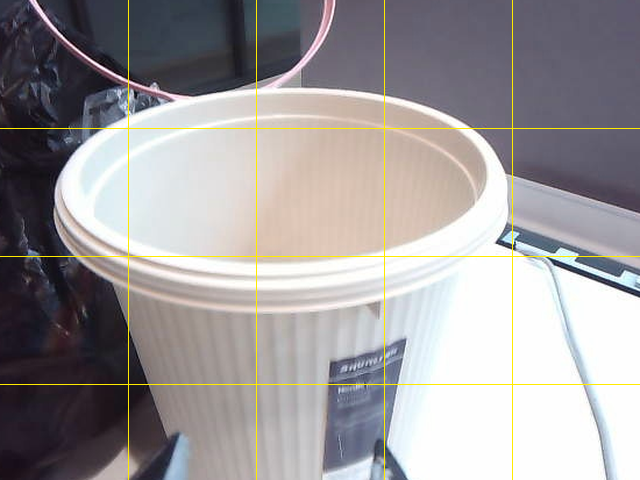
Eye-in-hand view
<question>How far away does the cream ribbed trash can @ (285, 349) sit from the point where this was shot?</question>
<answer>Looks like 239 mm.</answer>
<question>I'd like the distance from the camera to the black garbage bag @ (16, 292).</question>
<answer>About 352 mm from the camera.</answer>
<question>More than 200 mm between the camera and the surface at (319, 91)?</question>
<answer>yes</answer>
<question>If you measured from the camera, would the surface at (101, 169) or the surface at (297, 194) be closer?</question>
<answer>the surface at (101, 169)</answer>
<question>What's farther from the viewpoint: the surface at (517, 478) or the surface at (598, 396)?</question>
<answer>I'd go with the surface at (598, 396).</answer>
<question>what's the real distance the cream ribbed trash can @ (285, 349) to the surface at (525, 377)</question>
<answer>Just about 337 mm.</answer>
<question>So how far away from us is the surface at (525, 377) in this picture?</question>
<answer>It's 494 mm away.</answer>
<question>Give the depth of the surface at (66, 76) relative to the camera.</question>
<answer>Estimated at 445 mm.</answer>
